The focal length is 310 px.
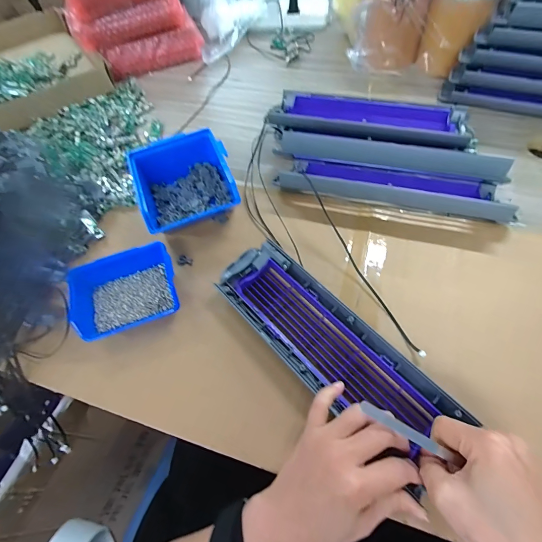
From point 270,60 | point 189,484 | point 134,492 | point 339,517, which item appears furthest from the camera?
point 134,492

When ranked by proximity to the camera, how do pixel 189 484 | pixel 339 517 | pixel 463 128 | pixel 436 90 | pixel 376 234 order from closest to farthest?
pixel 339 517
pixel 376 234
pixel 463 128
pixel 189 484
pixel 436 90

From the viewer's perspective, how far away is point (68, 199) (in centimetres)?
42.4

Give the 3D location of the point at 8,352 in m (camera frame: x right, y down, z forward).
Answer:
(-0.278, 0.086, 0.334)

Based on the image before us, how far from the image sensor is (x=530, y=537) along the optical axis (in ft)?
0.612

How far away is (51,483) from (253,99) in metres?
0.782

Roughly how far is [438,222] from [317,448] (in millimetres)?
305

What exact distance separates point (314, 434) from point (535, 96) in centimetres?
58.6

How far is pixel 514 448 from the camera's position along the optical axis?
0.211m

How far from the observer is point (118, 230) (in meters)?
0.442

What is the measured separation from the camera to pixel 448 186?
1.388 ft

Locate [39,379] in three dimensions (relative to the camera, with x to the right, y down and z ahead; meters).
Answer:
(-0.245, 0.115, 0.334)

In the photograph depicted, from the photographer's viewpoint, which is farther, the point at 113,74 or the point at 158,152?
the point at 113,74

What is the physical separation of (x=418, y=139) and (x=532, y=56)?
8.53 inches

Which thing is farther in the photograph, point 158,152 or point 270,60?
point 270,60

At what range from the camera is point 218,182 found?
44.5 cm

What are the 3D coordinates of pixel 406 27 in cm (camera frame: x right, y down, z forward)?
(22.6, -40.5, 52.5)

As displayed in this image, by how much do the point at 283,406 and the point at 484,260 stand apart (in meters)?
0.289

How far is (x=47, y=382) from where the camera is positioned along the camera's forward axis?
0.329 metres

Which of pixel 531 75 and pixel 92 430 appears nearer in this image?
pixel 531 75

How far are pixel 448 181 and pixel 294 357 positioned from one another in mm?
315

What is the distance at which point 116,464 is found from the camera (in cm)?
70.7

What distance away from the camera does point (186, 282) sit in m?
0.383
